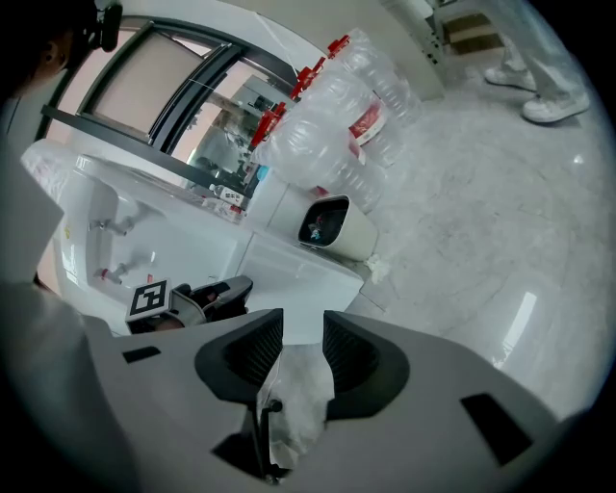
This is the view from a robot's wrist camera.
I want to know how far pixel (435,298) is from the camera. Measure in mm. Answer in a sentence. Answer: From the viewpoint of this photo, pixel (435,298) is 282 mm away.
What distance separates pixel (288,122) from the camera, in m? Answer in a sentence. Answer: Pixel (288,122) has a depth from the camera of 0.357 m.
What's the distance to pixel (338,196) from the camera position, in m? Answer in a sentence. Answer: Pixel (338,196) sits 0.448 m from the camera.
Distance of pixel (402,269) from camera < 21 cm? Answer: no
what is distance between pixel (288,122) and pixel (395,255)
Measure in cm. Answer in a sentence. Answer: distance from pixel (288,122) to pixel (395,255) is roughly 52.0 cm
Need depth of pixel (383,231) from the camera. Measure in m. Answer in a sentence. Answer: Along the camera's viewing axis, pixel (383,231) is 0.479 m out.
